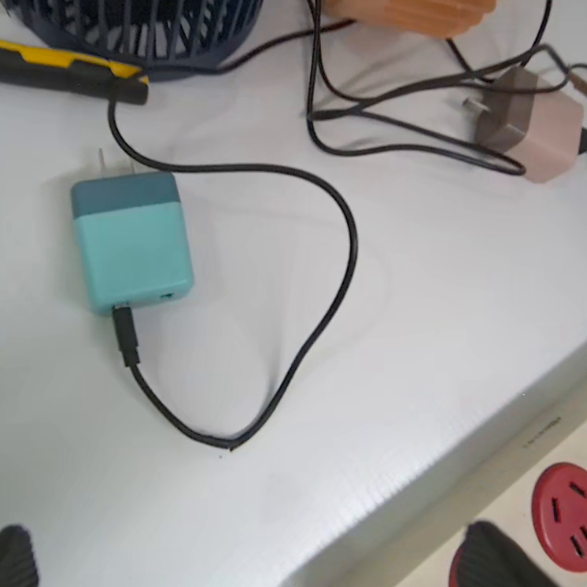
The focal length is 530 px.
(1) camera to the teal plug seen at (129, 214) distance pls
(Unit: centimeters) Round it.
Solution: 20 centimeters, roughly.
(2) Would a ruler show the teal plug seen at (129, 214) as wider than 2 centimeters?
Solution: yep
